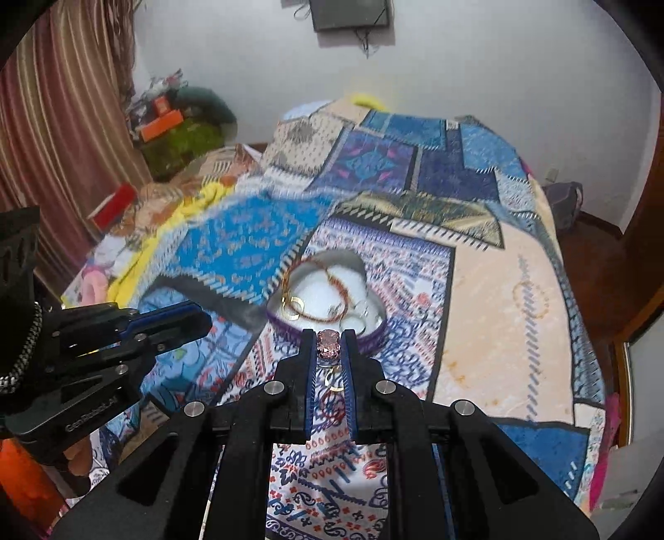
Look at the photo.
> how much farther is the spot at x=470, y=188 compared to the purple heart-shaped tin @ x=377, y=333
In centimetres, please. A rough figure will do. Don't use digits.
Twenty-nine centimetres.
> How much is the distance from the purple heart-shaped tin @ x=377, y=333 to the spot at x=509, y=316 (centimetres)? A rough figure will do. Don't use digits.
Fifteen centimetres.
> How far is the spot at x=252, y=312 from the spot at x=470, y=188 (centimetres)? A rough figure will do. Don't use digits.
Fifty-one centimetres.
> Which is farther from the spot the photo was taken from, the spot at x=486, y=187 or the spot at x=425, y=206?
The spot at x=486, y=187.
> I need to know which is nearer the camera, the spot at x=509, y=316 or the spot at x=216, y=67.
The spot at x=509, y=316.
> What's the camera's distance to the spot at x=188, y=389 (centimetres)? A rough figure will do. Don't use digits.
Twenty centimetres.
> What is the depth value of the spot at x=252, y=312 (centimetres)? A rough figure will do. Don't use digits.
Twenty-five centimetres.
